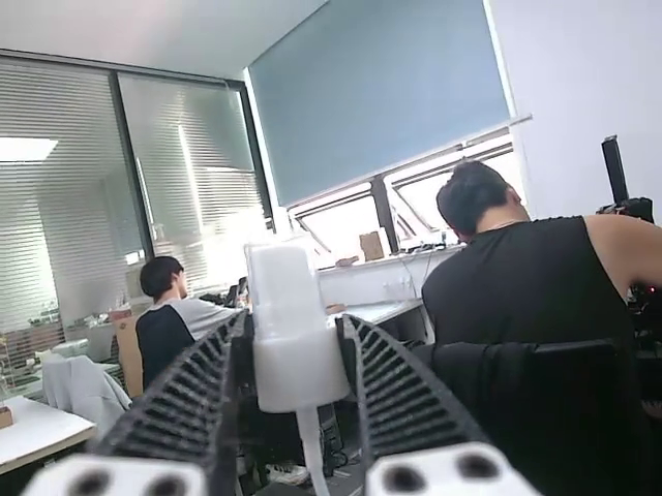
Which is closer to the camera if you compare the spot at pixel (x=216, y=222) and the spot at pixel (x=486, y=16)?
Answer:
the spot at pixel (x=486, y=16)
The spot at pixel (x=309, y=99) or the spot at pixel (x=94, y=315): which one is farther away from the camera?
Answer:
the spot at pixel (x=309, y=99)
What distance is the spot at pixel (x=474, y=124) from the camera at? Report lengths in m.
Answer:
2.48 meters
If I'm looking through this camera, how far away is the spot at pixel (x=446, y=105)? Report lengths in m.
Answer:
2.56 meters
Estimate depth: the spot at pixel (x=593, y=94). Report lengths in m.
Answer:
2.11 meters
